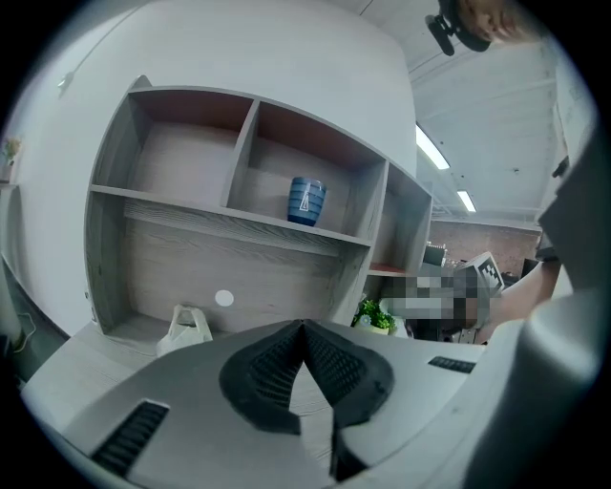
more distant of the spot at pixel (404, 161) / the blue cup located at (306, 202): the spot at pixel (404, 161)
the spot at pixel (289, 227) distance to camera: 24.4 cm
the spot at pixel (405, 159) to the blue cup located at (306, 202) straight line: 56.4 cm
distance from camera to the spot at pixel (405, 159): 49.7 cm
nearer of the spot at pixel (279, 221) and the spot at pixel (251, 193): the spot at pixel (279, 221)
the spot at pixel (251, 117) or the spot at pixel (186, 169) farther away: the spot at pixel (186, 169)
